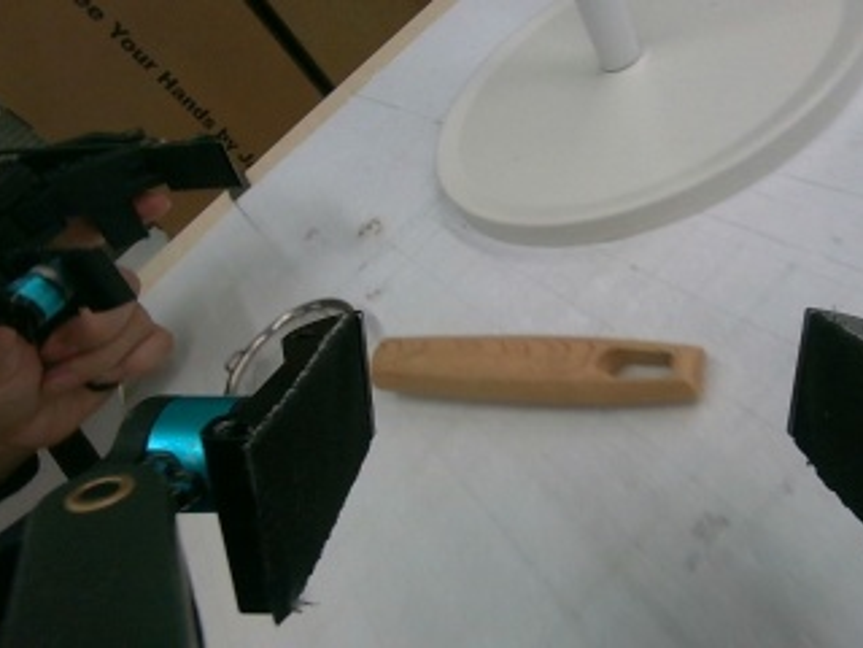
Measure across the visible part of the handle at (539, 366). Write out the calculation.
Actual span ~ 2.2 cm
Edge pixels: (539, 336), (539, 406)
Span in the image = 406 - 336 = 70 px
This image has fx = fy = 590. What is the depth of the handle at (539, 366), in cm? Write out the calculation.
Depth = focal length * actual span / span in the image = 590 * 2.2 / 70 = 18.5 cm
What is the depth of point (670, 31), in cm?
27.1
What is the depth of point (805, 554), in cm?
13.4
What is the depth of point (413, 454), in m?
0.209
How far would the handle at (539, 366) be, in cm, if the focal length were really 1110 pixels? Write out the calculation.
Depth = focal length * actual span / span in the image = 1110 * 2.2 / 70 = 34.9 cm
